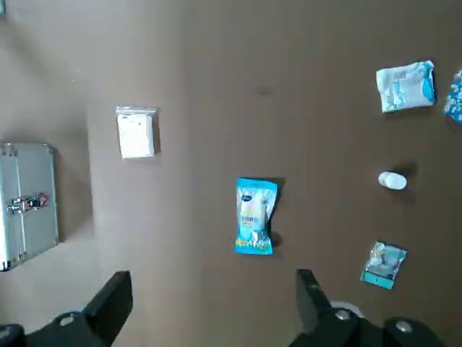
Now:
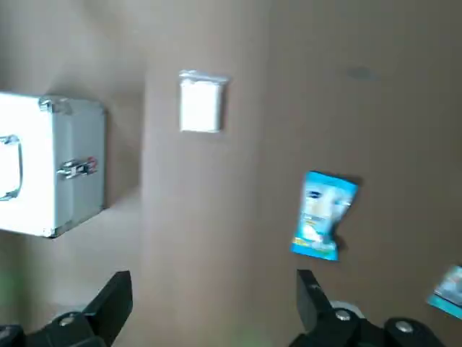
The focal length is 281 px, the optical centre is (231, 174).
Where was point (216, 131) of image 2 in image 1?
[151, 155]
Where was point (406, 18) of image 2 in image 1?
[289, 45]
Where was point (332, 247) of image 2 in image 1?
[269, 243]
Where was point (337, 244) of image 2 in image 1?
[272, 239]
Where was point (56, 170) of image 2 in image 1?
[6, 207]
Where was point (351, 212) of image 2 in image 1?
[278, 209]
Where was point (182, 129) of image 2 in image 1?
[123, 157]
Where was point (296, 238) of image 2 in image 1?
[238, 240]
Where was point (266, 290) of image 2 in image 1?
[220, 294]
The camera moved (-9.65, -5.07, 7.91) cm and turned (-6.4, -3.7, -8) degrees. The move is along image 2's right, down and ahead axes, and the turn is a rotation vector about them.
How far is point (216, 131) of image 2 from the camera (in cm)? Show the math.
Match in image 1: (151, 155)
Lens distortion: small
Without the rotation = (151, 155) rotated by (6.4, 3.7, 8) degrees = (175, 114)
Parallax in x = 175 - 216 = -41 px
Pixels from centre = 175 - 231 = -56 px
Depth = (focal length * move right - pixels from centre * move ahead) / parallax = (281 * (-9.65) - (-56) * 7.91) / (-41) = (-2711.65 - (-442.96)) / (-41) = -2268.69 / (-41) = 55.3 cm
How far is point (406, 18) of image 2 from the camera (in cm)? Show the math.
Match in image 1: (289, 45)
Lens distortion: small
Without the rotation = (289, 45) rotated by (6.4, 3.7, 8) degrees = (333, 14)
Parallax in x = 333 - 406 = -73 px
Pixels from centre = 333 - 231 = 102 px
Depth = (focal length * move right - pixels from centre * move ahead) / parallax = (281 * (-9.65) - 102 * 7.91) / (-73) = (-2711.65 - 806.82) / (-73) = -3518.47 / (-73) = 48.2 cm
